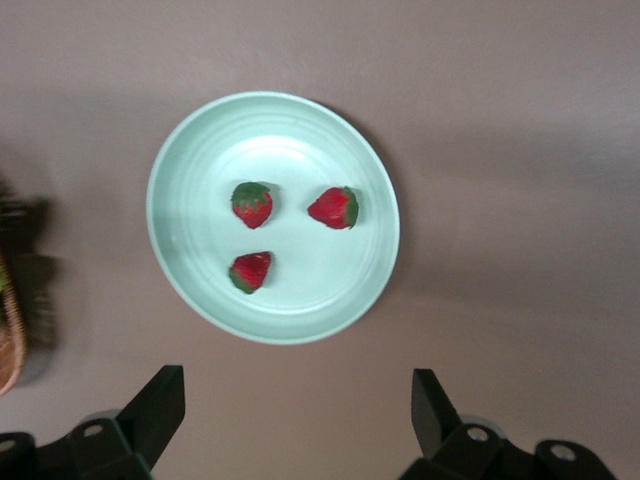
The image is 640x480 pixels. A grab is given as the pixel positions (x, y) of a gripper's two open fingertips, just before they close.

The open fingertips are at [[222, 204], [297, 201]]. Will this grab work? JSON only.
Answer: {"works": true}

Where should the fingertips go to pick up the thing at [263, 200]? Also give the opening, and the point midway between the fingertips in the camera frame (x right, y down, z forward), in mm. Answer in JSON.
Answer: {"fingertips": [[229, 202], [289, 204]], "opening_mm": 50, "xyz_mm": [-51, -33, 310]}

